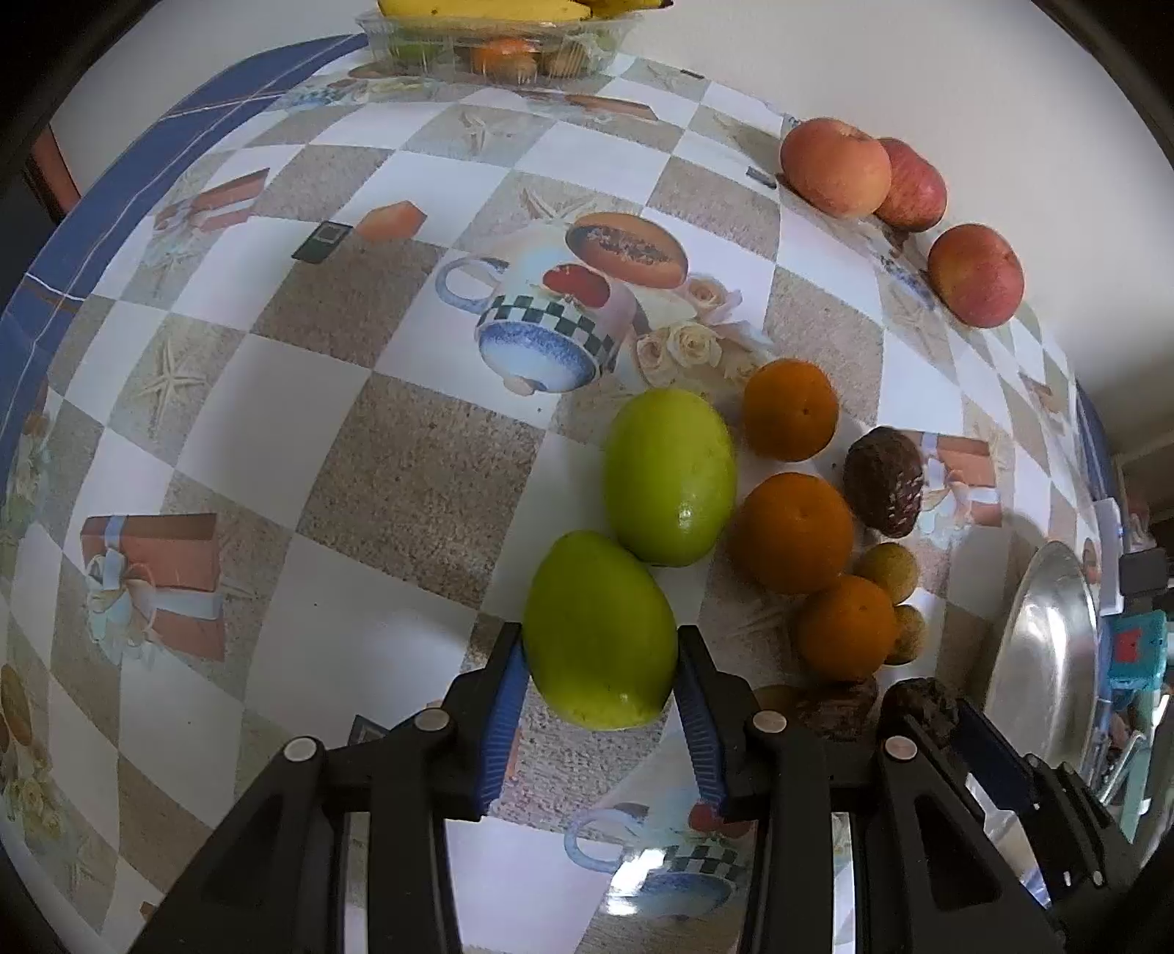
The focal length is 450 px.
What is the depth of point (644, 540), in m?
0.117
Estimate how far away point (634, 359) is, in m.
0.157
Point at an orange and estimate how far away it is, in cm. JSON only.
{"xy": [789, 402], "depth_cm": 13.6}
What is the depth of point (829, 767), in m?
0.064
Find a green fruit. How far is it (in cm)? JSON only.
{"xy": [596, 624], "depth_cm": 10.0}
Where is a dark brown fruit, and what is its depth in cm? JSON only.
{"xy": [882, 465], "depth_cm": 14.1}
